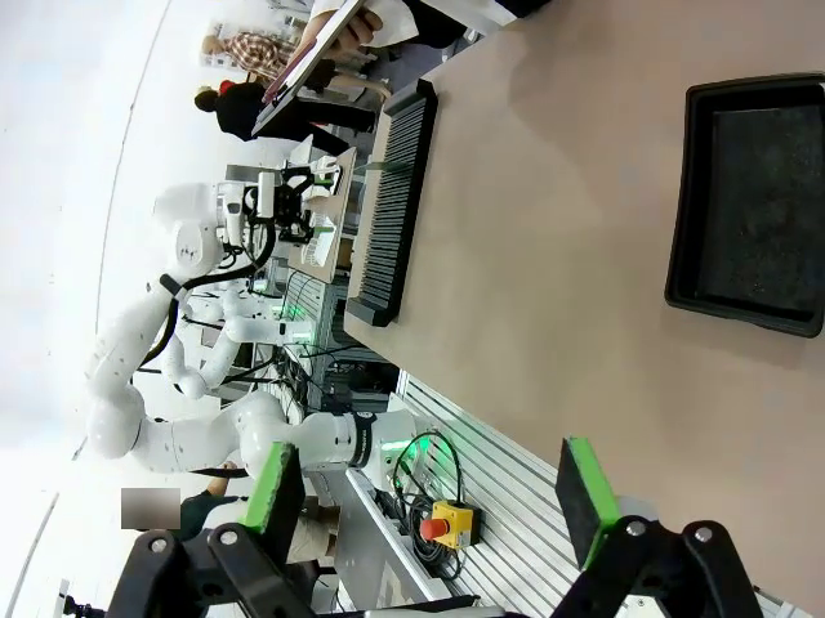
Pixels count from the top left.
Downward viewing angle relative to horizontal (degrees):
26°
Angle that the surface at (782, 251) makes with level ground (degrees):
3°
